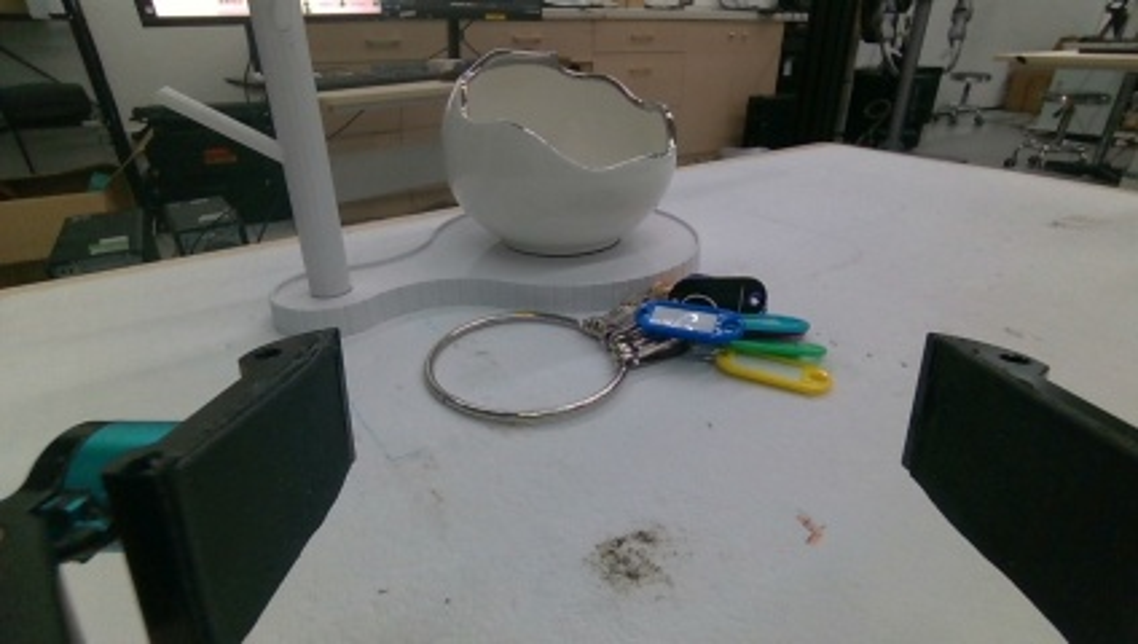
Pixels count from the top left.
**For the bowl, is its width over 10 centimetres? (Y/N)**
Y

